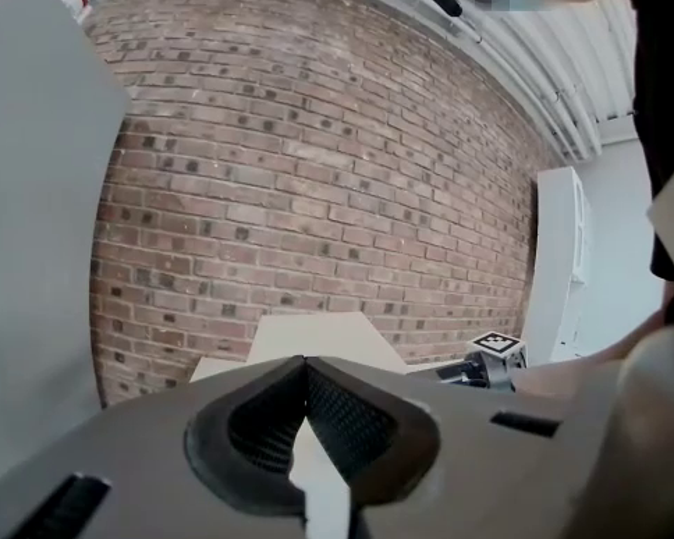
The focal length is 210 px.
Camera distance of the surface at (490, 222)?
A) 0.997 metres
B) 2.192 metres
A
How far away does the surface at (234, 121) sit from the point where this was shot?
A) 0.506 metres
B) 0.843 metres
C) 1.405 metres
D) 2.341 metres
A
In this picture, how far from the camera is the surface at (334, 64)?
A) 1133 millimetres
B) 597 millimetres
B
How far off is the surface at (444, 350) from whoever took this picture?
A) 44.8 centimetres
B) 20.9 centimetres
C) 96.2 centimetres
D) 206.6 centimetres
C
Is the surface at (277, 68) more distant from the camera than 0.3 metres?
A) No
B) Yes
B
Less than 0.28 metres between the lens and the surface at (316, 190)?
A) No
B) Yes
A
